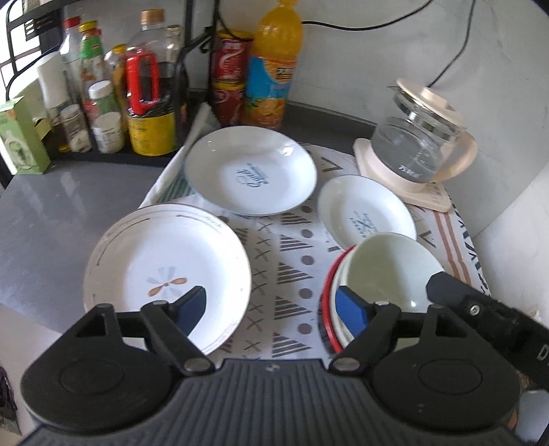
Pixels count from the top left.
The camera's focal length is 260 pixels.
The depth of pixel (221, 123) is 18.8 inches.
The photo places the red-rimmed plate located at (325, 302) at a depth of 9.1 inches.
Of the worktop located at (292, 274) and pixel (242, 106), the camera is farther from pixel (242, 106).
By my estimate, the flower-printed white plate located at (168, 271) is 11.6 inches from the camera.
The estimated depth of pixel (150, 191) from the camera is 13.2 inches.
